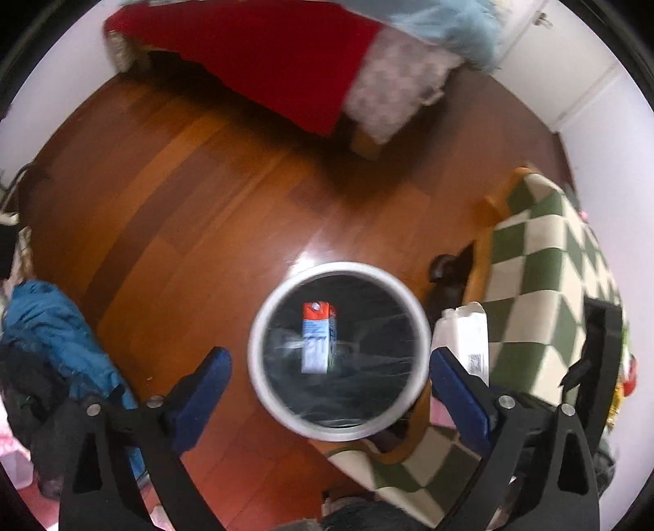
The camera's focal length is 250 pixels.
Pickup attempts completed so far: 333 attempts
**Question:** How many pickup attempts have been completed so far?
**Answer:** So far, 333 attempts have been completed.

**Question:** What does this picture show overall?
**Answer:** A wide-angle view looks down at a bedroom with a bed, a checkered cloth and a round white-rimmed bin holding a small box, with gripper fingers in the foreground.

**Question:** The surface at (337, 236) — depth, in inches? Answer in a sentence.
**Answer:** The surface at (337, 236) lies at roughly 25.4 inches from the camera.

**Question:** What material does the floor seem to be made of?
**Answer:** Wood

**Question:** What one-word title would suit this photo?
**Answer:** Bedroom

**Question:** Say the depth of the bin at (262, 319). (in inches) Answer in a sentence.
**Answer:** Measured from the camera, the bin at (262, 319) is 11.8 inches away.

